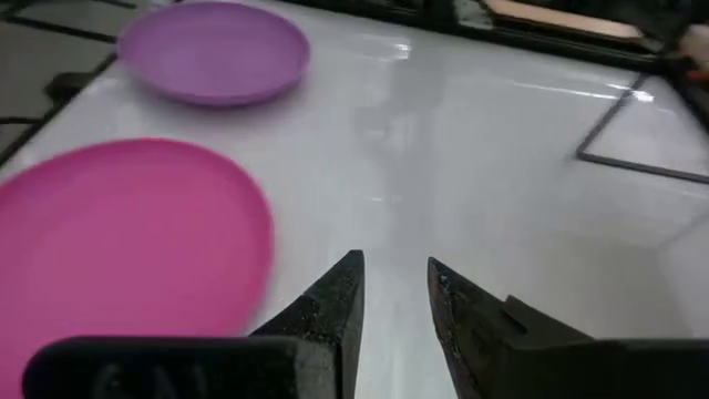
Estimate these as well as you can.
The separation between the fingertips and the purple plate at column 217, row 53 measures 391 mm.
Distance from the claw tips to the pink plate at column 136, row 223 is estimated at 228 mm.
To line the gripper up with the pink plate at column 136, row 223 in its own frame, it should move 171 mm to the left and 50 mm down.
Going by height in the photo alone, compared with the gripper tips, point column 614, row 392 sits lower.
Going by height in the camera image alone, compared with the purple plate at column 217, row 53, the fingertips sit lower.
